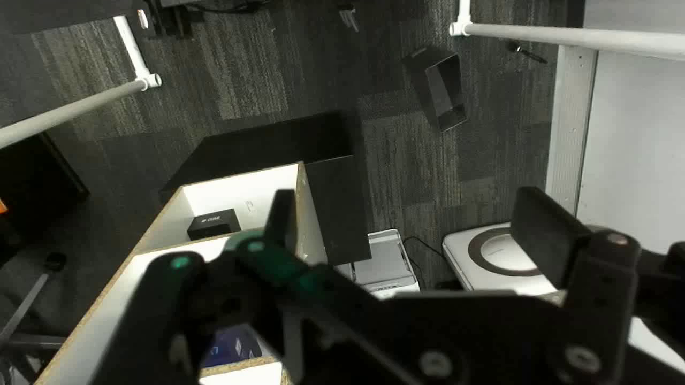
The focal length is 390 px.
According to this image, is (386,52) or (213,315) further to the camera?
(386,52)

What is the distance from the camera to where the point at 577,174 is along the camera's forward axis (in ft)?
5.200

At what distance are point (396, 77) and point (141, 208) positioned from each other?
107.0 cm

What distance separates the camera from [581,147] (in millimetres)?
1538

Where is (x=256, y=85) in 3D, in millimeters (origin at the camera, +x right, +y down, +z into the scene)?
(-300, -370, 1344)

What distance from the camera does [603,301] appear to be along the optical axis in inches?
3.30

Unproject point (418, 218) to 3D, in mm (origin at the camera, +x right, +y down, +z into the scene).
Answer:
(305, 106, 1617)

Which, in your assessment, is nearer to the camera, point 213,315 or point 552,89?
point 213,315

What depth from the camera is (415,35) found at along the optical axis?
4.318 ft

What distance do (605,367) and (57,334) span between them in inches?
85.63

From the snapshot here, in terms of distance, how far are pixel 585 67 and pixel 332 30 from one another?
0.918 metres

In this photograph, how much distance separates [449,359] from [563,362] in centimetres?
2.0

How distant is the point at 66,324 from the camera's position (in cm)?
170.0

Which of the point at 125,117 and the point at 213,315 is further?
the point at 125,117

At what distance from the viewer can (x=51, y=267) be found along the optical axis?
5.072ft

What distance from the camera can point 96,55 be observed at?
1.263m

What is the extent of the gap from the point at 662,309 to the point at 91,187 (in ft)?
5.533

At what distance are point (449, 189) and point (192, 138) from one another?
3.257 feet

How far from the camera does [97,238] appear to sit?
154.1cm

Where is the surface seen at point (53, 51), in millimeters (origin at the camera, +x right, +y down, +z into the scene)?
(-928, -455, 1254)

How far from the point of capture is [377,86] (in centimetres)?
138.0
